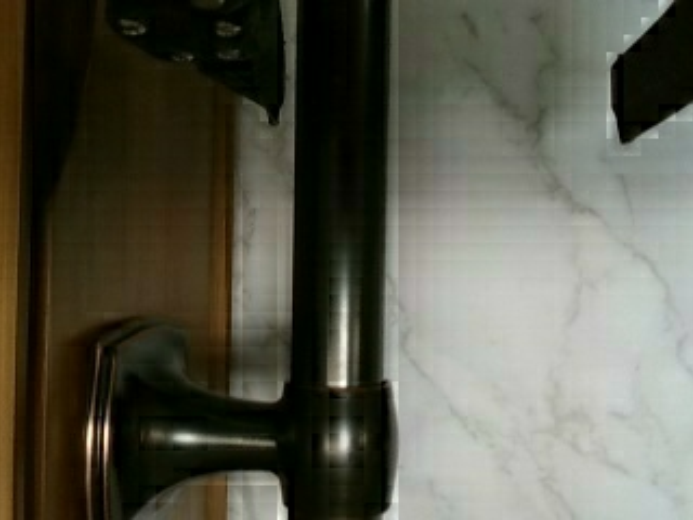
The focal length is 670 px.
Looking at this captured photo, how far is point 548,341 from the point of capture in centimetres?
22.0

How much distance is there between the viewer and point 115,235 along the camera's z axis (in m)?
0.146

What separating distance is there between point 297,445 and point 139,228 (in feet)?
0.207

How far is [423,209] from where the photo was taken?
22.5 centimetres

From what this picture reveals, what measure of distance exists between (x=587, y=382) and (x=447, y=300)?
0.167 ft

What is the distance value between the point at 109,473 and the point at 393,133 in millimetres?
142

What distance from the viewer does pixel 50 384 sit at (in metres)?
0.120

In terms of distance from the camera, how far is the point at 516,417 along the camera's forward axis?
0.221 metres

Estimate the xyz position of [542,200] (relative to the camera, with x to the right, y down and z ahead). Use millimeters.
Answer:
(64, -19, 221)

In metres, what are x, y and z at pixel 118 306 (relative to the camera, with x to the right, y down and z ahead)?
(-0.051, 0.010, 0.147)

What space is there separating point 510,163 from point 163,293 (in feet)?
0.394

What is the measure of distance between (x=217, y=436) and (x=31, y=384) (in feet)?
0.149

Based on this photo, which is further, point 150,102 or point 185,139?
point 185,139

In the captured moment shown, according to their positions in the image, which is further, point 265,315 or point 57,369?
point 265,315

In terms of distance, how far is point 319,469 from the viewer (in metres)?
0.142

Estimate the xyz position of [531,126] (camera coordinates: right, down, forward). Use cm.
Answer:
(6.0, -4.4, 22.2)

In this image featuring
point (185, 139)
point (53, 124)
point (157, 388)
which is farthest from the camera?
point (185, 139)

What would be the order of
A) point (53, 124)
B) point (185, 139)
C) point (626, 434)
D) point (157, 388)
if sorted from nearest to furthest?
1. point (53, 124)
2. point (157, 388)
3. point (185, 139)
4. point (626, 434)

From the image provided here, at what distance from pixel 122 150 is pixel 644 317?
0.166 meters

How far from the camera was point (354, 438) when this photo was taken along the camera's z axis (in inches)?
5.63

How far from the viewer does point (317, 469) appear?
0.142 m

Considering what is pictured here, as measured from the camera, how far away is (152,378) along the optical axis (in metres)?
0.151
